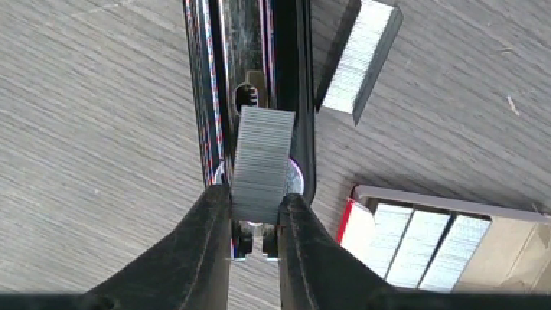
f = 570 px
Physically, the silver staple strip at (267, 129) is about 2.8 cm in length.
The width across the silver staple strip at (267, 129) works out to 1.2 cm.
